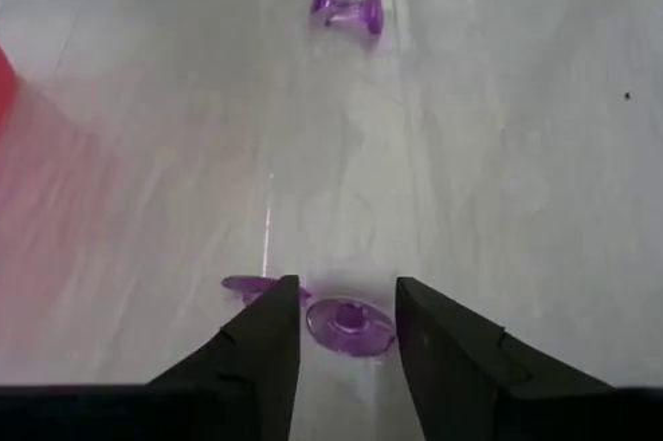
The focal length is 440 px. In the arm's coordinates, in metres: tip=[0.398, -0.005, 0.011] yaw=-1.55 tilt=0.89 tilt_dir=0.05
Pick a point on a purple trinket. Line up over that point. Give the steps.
Purple trinket: pixel (349, 326)
Going straight down, the gripper lands at: (348, 311)
Offset right in the picture ≈ 0.000 m
Offset up in the picture ≈ -0.005 m
Picture right, in the arm's axes = (cos(yaw), sin(yaw)) = (cos(-1.55), sin(-1.55)) = (0.021, -1.000)
Picture up, in the arm's axes = (-sin(yaw), cos(yaw)) = (1.000, 0.021)
Move = offset right * picture right + offset up * picture up = 0.000 * (0.021, -1.000) + (-0.005) * (1.000, 0.021) = (-0.005, 0.000) m
Goal = tip + move = (0.398, -0.005) + (-0.005, 0.000) = (0.393, -0.005) m
Distance to move = sqrt((-0.005)^2 + 0.000^2) = 0.005 m
Lined up to begin with (within 0.02 m)? 0.005 < 0.02, so yes
